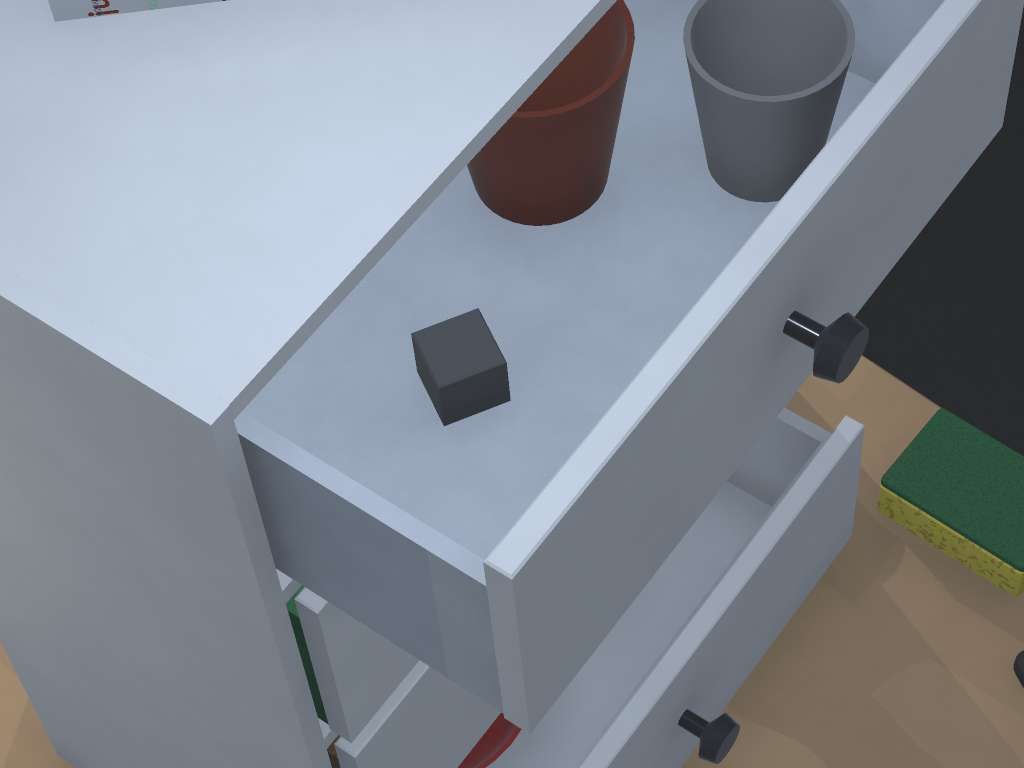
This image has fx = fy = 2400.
Prompt: Give the depth of the block @ <461, 367> relative to the camera. In centimetres, please.
Response: Around 95.6 cm.

Prompt: Would the cup @ <766, 63> be more than 59 cm from the camera in this shot? Return a boolean.
Response: True

Prompt: Report the depth value at point <662, 694>. In centimetres, please.
Response: 121.8 cm, roughly.

Prompt: I need the actual distance from the cup @ <766, 63> to point <868, 349>, not the on-screen one. In centimetres, please.
Response: Close to 153.5 cm.

Prompt: Estimate the true distance between point <185, 584> and the block @ <461, 367>. In centimetres, please.
Response: I get 14.4 cm.

